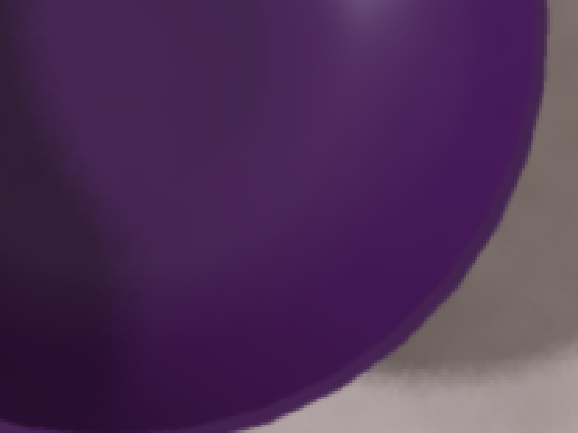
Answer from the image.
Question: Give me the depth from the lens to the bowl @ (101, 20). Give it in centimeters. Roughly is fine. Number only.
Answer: 27

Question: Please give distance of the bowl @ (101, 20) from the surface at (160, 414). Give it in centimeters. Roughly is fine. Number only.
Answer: 9

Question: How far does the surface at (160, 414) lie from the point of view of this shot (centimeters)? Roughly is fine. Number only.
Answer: 23

